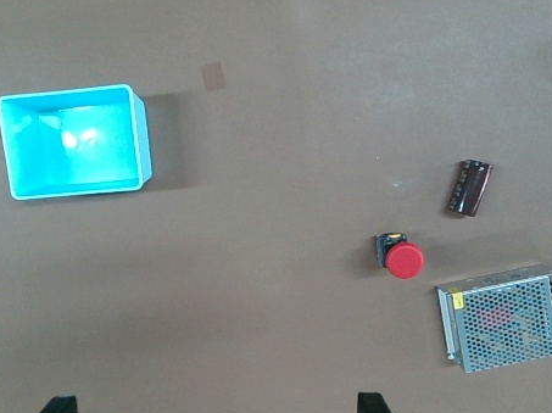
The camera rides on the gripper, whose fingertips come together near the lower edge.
**Still short of the red button seen at (405, 261) after the jaws advance 9 inches straight ahead?
[A] No
[B] Yes**
B

**How far must the arm move sideways so the gripper is aligned with the red button seen at (405, 261)?
[A] left: 7 inches
[B] right: 7 inches**
B

